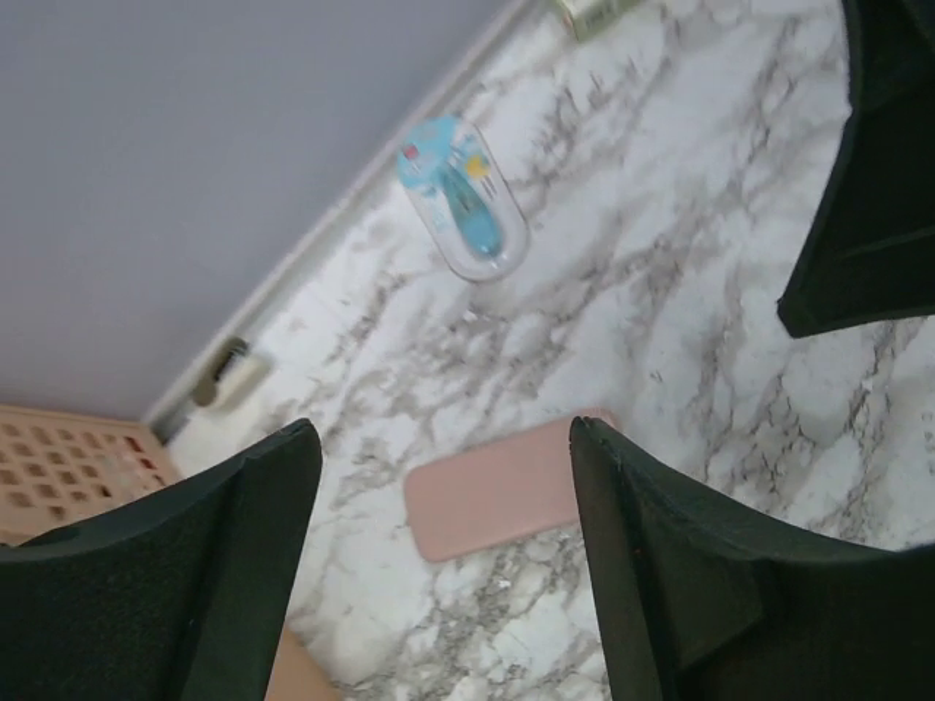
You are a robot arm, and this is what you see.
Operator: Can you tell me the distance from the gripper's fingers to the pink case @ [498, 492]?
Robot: about 260 millimeters
